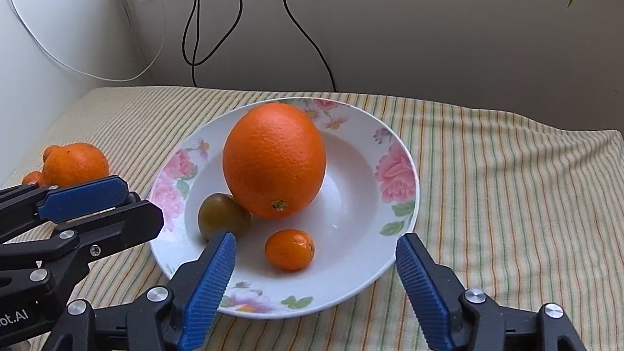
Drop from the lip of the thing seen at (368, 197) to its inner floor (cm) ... 2.9
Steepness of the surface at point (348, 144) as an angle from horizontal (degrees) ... 32
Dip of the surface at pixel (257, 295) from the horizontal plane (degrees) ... 34
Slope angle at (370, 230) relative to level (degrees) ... 34
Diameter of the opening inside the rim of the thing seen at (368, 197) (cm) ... 16.8
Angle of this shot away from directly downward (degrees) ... 43
